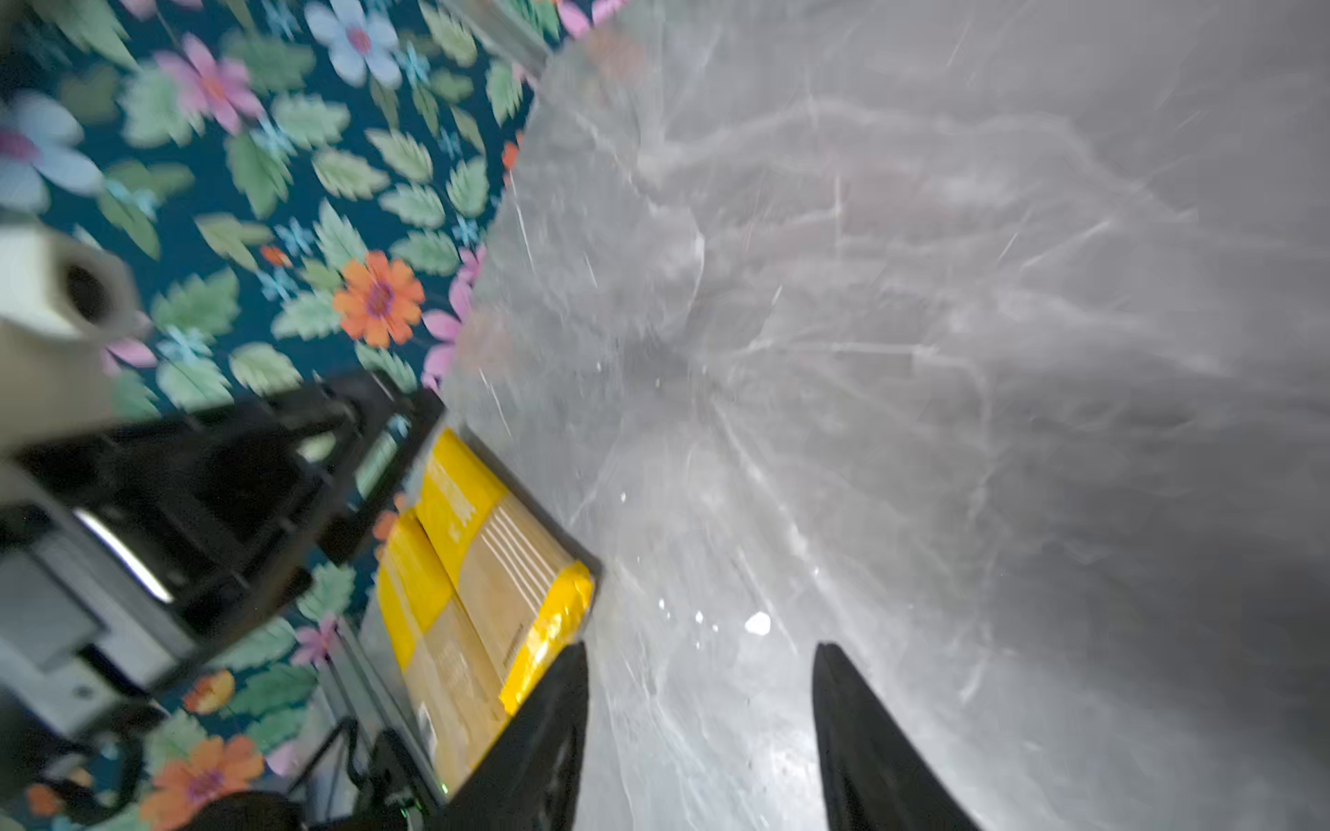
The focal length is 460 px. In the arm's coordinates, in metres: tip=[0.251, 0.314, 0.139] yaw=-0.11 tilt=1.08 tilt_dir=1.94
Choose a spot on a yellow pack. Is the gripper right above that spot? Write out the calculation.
Yellow pack: at (524, 586)
Where the gripper would land: (904, 647)
Error right in the image ~ -0.223 m
Error up in the image ~ 0.032 m
Image right, in the arm's axes = (cos(yaw), sin(yaw)) = (cos(-0.11), sin(-0.11)) = (0.994, -0.110)
Image up, in the arm's axes = (-sin(yaw), cos(yaw)) = (0.110, 0.994)
Move = error right * image right + error up * image up = -0.223 * (0.994, -0.110) + 0.032 * (0.110, 0.994) = (-0.218, 0.056) m
New position = tip + move = (0.251, 0.314) + (-0.218, 0.056) = (0.033, 0.370) m
Length of the move = sqrt((-0.218)**2 + 0.056**2) = 0.225 m
Lined up (within 0.02 m)? 0.225 >= 0.02, so no
